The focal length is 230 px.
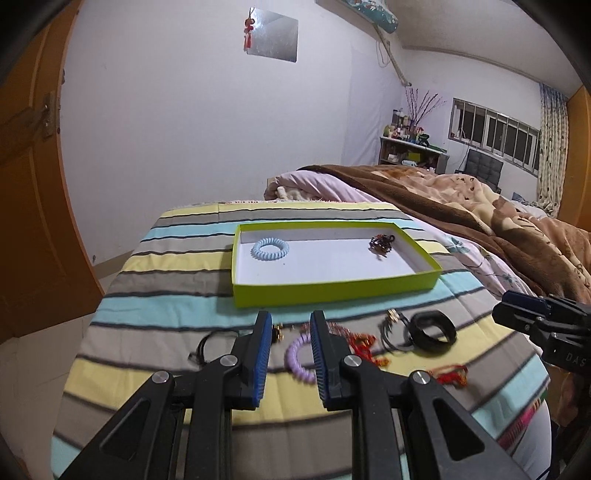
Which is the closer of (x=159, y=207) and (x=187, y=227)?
(x=187, y=227)

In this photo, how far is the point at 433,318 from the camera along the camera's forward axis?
8.94 inches

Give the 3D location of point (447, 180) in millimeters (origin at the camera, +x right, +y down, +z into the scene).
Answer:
(836, -425, 973)

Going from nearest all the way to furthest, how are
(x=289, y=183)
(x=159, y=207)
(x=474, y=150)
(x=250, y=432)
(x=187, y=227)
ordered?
(x=250, y=432) < (x=187, y=227) < (x=289, y=183) < (x=159, y=207) < (x=474, y=150)

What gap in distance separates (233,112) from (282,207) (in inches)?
40.55

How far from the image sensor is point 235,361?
0.247 ft

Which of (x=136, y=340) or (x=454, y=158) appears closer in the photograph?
(x=136, y=340)

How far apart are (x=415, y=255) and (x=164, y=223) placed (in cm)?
48.1

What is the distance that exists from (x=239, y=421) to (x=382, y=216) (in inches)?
19.11

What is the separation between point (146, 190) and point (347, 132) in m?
1.694

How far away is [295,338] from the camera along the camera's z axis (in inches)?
8.52

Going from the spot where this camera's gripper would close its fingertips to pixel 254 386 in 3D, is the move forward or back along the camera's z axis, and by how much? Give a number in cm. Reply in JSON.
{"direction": "back", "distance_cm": 6.2}

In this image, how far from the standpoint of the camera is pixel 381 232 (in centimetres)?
39.7

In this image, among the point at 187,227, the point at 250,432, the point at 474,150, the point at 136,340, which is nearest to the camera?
the point at 250,432

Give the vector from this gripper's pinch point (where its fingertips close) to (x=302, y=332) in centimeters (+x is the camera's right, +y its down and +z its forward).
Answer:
(1.0, 4.1, 9.0)

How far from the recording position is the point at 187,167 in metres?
1.120

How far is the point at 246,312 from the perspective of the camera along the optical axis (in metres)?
0.239

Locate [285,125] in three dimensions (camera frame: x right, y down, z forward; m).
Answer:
(-0.054, -0.917, 1.383)

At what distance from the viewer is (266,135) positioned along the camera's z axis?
1336 mm

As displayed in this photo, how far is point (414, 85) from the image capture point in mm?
1855

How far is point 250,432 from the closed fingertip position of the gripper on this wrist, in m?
0.102

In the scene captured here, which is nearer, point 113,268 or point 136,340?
point 136,340

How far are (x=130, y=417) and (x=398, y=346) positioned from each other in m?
0.234

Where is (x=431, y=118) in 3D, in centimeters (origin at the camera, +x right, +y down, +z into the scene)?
(162.4, -163.7, 191.2)

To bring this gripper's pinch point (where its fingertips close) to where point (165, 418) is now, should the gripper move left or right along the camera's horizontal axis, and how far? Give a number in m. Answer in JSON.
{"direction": "left", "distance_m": 0.039}

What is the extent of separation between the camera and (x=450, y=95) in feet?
5.265

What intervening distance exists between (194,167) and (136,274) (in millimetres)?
1084
